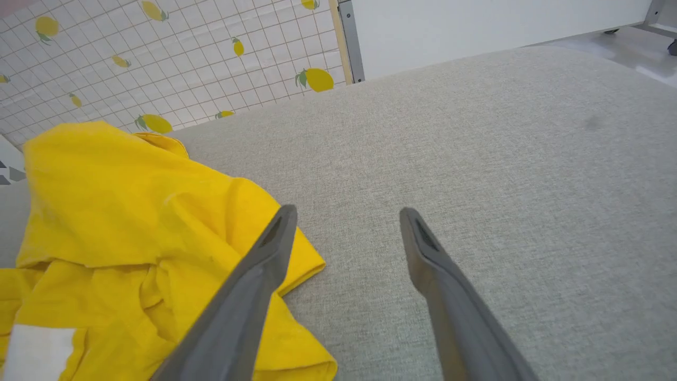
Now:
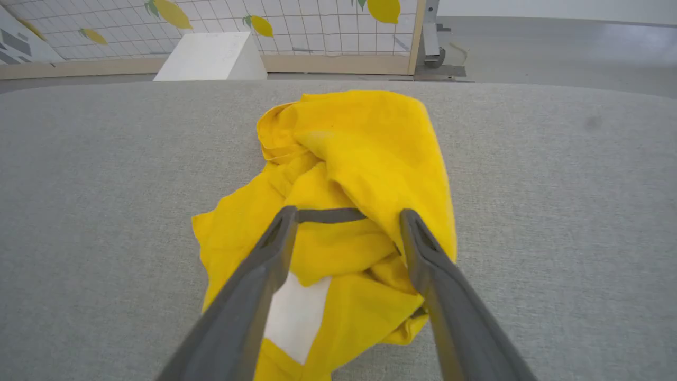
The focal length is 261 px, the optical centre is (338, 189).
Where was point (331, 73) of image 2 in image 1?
hidden
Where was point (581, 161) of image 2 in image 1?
[441, 82]
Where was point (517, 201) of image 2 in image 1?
[398, 107]
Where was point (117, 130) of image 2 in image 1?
hidden
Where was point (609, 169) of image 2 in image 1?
[461, 80]
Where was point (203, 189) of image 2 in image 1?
hidden
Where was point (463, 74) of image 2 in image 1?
hidden
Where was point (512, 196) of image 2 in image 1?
[394, 106]
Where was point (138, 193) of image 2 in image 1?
hidden
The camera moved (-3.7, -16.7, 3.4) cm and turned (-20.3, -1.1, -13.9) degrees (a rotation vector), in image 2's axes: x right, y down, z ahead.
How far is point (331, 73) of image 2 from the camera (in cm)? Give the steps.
In image 1: hidden, so can't triangulate
Estimated depth ≈ 80.6 cm
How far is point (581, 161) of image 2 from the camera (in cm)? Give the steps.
In image 1: (441, 82)
Lens distortion: small
Without the rotation = (441, 82) rotated by (20.3, 1.1, 13.9) degrees = (513, -12)
Shift in y = -12 − 161 = -173 px
Pixels from centre = -12 − 189 = -201 px
Depth = (focal length × move down − pixels from centre × move ahead) / shift = (261 × (-16.7) − (-201) × 3.4) / (-173) = (-4358.7 − (-683.4)) / (-173) = -3675.3 / (-173) = 21.2 cm
